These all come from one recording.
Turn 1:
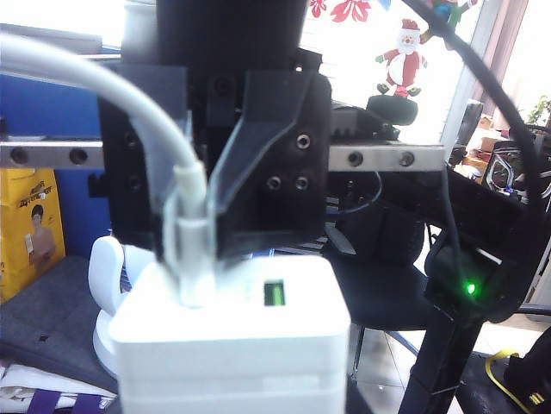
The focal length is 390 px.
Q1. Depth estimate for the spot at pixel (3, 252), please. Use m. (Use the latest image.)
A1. 0.690 m.

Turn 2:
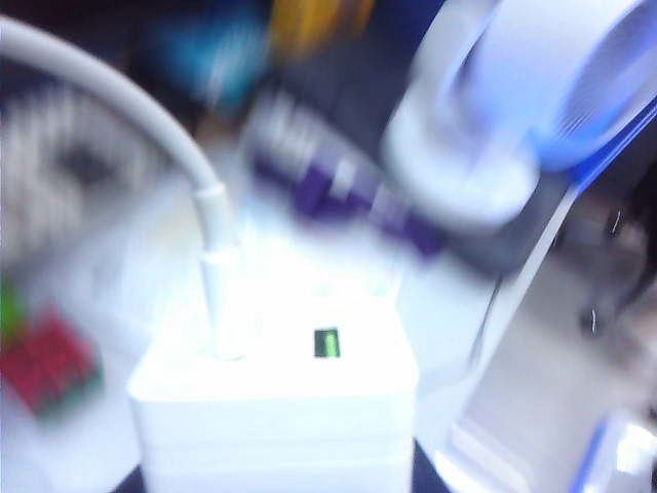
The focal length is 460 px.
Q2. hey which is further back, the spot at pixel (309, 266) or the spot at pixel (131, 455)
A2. The spot at pixel (309, 266).

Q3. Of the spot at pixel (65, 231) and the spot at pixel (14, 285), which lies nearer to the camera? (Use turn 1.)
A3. The spot at pixel (14, 285).

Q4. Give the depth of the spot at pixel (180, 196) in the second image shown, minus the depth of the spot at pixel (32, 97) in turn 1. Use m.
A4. -0.232 m.

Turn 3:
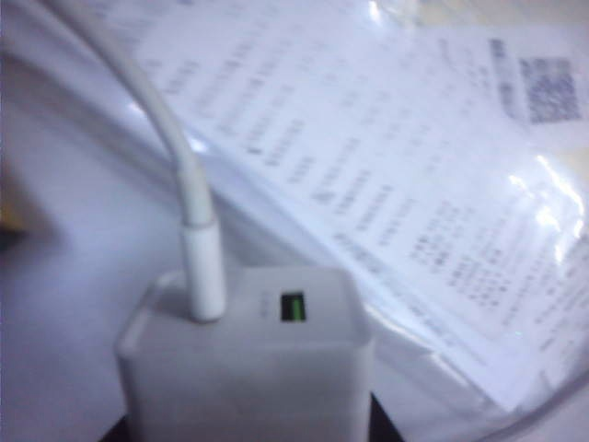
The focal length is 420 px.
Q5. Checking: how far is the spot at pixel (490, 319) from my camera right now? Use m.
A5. 0.168 m.

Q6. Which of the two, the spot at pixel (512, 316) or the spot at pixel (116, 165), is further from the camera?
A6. The spot at pixel (512, 316).

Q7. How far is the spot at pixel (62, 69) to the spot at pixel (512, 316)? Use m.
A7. 0.189 m.

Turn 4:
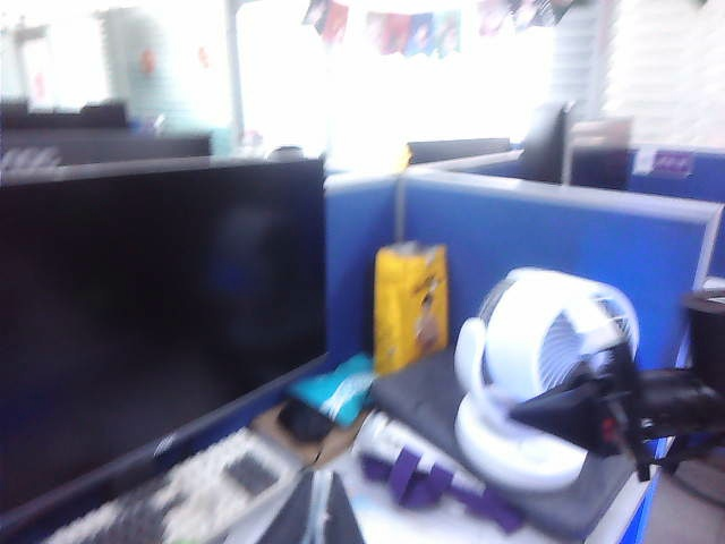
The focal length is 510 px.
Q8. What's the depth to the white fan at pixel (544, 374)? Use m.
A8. 0.694 m.

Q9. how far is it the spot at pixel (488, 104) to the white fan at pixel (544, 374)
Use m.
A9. 2.173 m.

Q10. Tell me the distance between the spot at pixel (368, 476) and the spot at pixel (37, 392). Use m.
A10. 0.514 m.

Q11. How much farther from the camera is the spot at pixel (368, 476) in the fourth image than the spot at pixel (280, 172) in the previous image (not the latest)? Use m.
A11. 0.704 m.

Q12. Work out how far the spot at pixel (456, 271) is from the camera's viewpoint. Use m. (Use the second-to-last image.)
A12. 0.165 m.

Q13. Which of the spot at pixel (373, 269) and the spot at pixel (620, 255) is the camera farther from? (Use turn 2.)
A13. The spot at pixel (620, 255).

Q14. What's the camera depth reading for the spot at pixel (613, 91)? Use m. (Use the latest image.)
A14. 2.112 m.

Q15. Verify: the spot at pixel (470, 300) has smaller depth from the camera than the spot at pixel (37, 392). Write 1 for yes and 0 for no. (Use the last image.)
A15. 0

